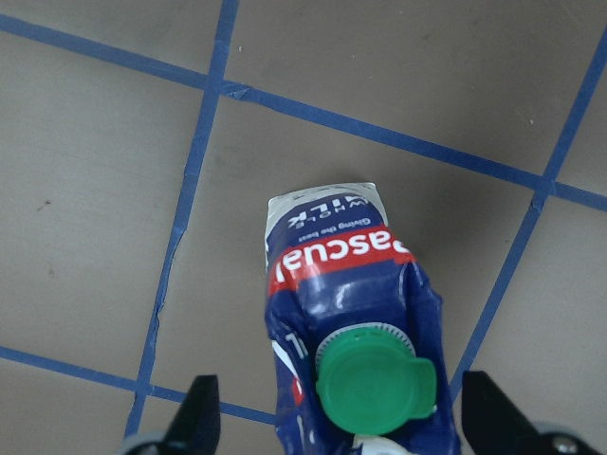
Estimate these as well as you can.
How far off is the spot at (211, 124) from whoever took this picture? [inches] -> Around 11.5 in.
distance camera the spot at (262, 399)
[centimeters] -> Around 35.1 cm.
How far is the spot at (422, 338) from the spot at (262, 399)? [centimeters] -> Around 24.7 cm.
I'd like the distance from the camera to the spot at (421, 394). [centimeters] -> Around 12.9 cm.
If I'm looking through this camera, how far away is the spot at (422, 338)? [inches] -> Around 5.4 in.
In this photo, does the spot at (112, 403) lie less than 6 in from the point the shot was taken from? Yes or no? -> No.
